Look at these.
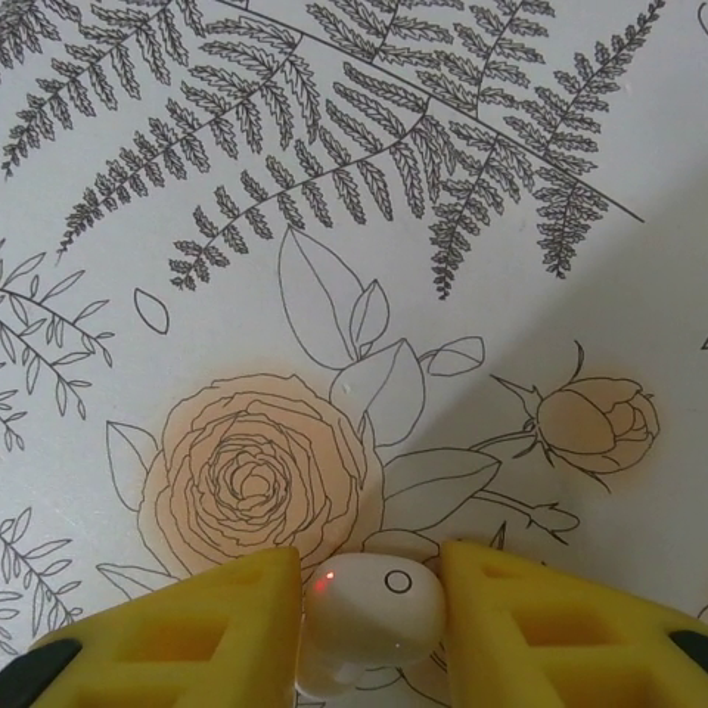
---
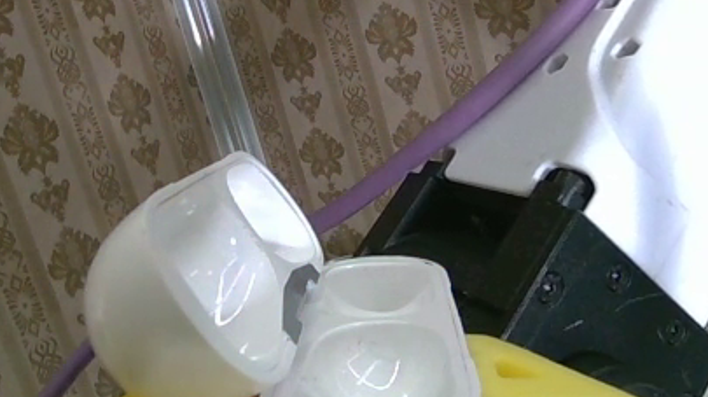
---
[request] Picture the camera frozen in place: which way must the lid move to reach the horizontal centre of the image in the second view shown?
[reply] Right.
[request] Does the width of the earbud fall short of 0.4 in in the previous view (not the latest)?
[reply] No.
